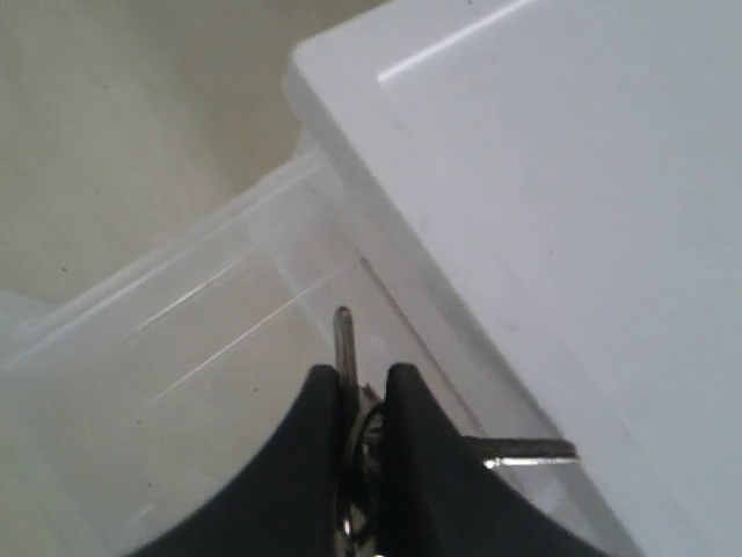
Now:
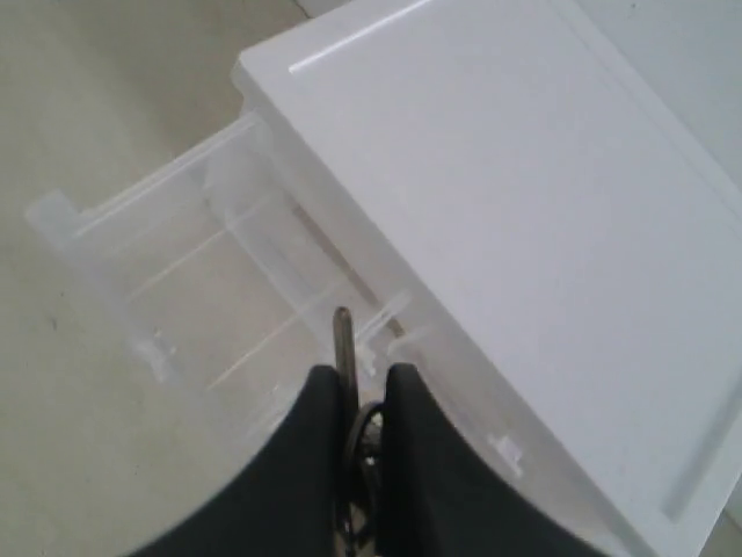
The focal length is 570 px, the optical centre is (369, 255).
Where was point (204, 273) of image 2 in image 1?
[248, 329]
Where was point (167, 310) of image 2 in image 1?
[198, 378]
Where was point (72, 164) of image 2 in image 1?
[93, 181]
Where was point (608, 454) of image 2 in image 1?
out of view
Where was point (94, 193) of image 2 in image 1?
[118, 219]
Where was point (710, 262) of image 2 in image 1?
out of view
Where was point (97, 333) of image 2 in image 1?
[108, 407]
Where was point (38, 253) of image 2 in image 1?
[42, 298]
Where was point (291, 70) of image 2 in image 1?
[381, 79]
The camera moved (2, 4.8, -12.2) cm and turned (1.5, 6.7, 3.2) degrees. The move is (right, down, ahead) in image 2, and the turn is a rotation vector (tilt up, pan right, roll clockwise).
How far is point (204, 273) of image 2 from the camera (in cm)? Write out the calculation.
In image 1: (248, 329)
Lens distortion: small
Without the rotation = (248, 329) rotated by (-1.5, -6.7, -3.2) degrees = (181, 356)
Shift in y = 356 - 273 = 83 px
Pixels from centre = 356 - 255 = 101 px
Depth = (focal length * move down - pixels from centre * move ahead) / shift = (570 * 4.8 - 101 * (-12.2)) / 83 = (2736 - (-1232.2)) / 83 = 3968.2 / 83 = 47.8 cm
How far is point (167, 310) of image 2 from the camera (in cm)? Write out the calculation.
In image 1: (198, 378)
Lens distortion: small
Without the rotation = (198, 378) rotated by (-1.5, -6.7, -3.2) degrees = (129, 411)
Shift in y = 411 - 310 = 101 px
Pixels from centre = 411 - 255 = 156 px
Depth = (focal length * move down - pixels from centre * move ahead) / shift = (570 * 4.8 - 156 * (-12.2)) / 101 = (2736 - (-1903.2)) / 101 = 4639.2 / 101 = 45.9 cm
